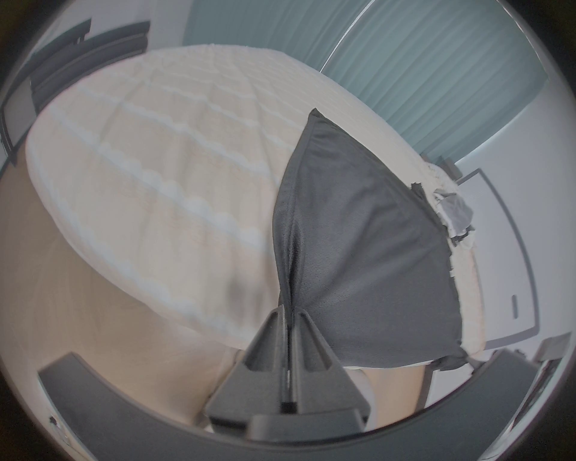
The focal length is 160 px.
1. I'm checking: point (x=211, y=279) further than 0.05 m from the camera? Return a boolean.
True
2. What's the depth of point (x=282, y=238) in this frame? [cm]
Roughly 13.2 cm from the viewpoint.
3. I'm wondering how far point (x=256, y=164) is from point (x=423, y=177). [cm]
About 94.8 cm, straight-line.
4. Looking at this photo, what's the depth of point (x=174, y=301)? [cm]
The depth is 9.2 cm.
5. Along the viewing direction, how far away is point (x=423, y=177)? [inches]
I'd say 25.8 in.
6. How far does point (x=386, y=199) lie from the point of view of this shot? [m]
Somewhere near 0.241 m.
